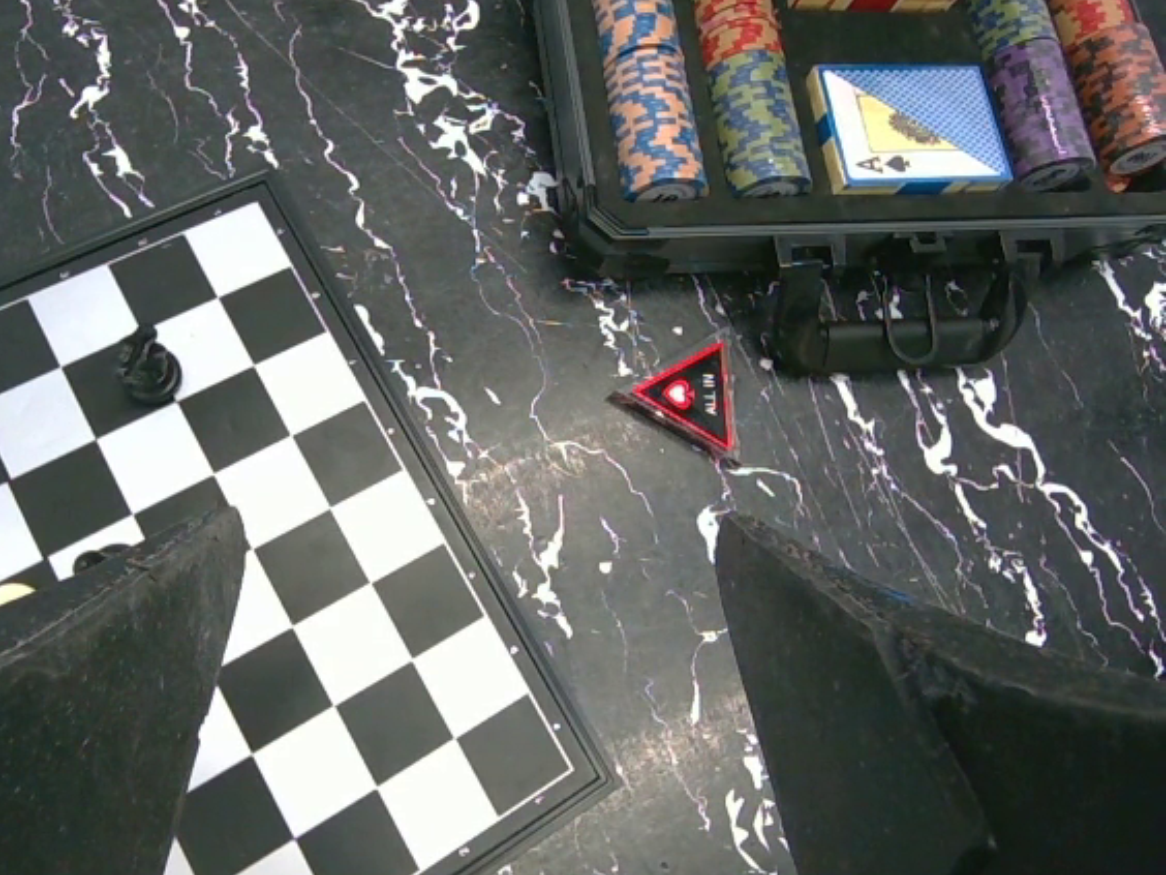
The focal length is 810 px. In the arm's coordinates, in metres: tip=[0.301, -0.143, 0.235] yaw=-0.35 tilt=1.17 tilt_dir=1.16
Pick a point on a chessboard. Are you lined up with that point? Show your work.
Chessboard: at (391, 737)
Going straight down, the gripper lands at: (405, 613)
Gap right in the image ≈ -0.004 m
Gap up in the image ≈ -0.048 m
Image right, in the arm's axes = (cos(yaw), sin(yaw)) = (cos(-0.35), sin(-0.35)) = (0.939, -0.343)
Image up, in the arm's axes = (-sin(yaw), cos(yaw)) = (0.343, 0.939)
Move = gap right · image right + gap up · image up = -0.004 · (0.939, -0.343) + (-0.048) · (0.343, 0.939) = (-0.020, -0.044) m
Goal = tip + move = (0.301, -0.143) + (-0.020, -0.044) = (0.281, -0.187) m
Length of the move = √((-0.020)² + (-0.044)²) = 0.048 m
Lined up (within 0.02 m)? 0.048 ≥ 0.02, so no
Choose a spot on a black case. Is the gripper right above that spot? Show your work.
Black case: at (819, 240)
Going straight down, the gripper lands at: (405, 613)
Gap right in the image ≈ 0.182 m
Gap up in the image ≈ 0.171 m
Image right, in the arm's axes = (cos(yaw), sin(yaw)) = (cos(-0.35), sin(-0.35)) = (0.939, -0.343)
Image up, in the arm's axes = (-sin(yaw), cos(yaw)) = (0.343, 0.939)
Move = gap right · image right + gap up · image up = 0.182 · (0.939, -0.343) + 0.171 · (0.343, 0.939) = (0.230, 0.098) m
Goal = tip + move = (0.301, -0.143) + (0.230, 0.098) = (0.531, -0.045) m
Length of the move = √(0.230² + 0.098²) = 0.250 m
Lined up (within 0.02 m)? 0.250 ≥ 0.02, so no
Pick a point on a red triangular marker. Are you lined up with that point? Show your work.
Red triangular marker: at (685, 396)
Going straight down, the gripper lands at: (405, 613)
Gap right in the image ≈ 0.131 m
Gap up in the image ≈ 0.107 m
Image right, in the arm's axes = (cos(yaw), sin(yaw)) = (cos(-0.35), sin(-0.35)) = (0.939, -0.343)
Image up, in the arm's axes = (-sin(yaw), cos(yaw)) = (0.343, 0.939)
Move = gap right · image right + gap up · image up = 0.131 · (0.939, -0.343) + 0.107 · (0.343, 0.939) = (0.160, 0.056) m
Goal = tip + move = (0.301, -0.143) + (0.160, 0.056) = (0.461, -0.087) m
Length of the move = √(0.160² + 0.056²) = 0.170 m
Lined up (within 0.02 m)? 0.170 ≥ 0.02, so no
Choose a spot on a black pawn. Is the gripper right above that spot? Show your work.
Black pawn: at (147, 369)
Going straight down, the gripper lands at: (405, 613)
Gap right in the image ≈ -0.109 m
Gap up in the image ≈ 0.091 m
Image right, in the arm's axes = (cos(yaw), sin(yaw)) = (cos(-0.35), sin(-0.35)) = (0.939, -0.343)
Image up, in the arm's axes = (-sin(yaw), cos(yaw)) = (0.343, 0.939)
Move = gap right · image right + gap up · image up = -0.109 · (0.939, -0.343) + 0.091 · (0.343, 0.939) = (-0.071, 0.123) m
Goal = tip + move = (0.301, -0.143) + (-0.071, 0.123) = (0.230, -0.020) m
Length of the move = √((-0.071)² + 0.123²) = 0.142 m
Lined up (within 0.02 m)? 0.142 ≥ 0.02, so no
